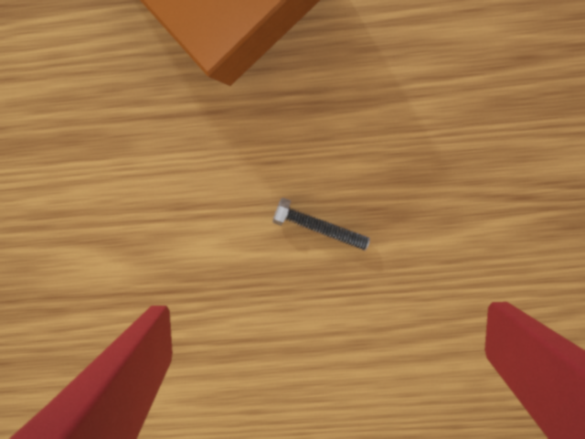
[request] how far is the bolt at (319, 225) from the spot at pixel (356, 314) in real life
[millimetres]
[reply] 35mm
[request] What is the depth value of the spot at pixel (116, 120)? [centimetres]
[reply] 15.1cm
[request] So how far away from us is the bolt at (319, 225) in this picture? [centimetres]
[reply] 15.2cm
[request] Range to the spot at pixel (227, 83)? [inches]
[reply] 5.5in
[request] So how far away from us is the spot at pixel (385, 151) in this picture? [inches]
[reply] 6.0in
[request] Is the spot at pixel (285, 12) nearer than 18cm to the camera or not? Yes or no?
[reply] yes
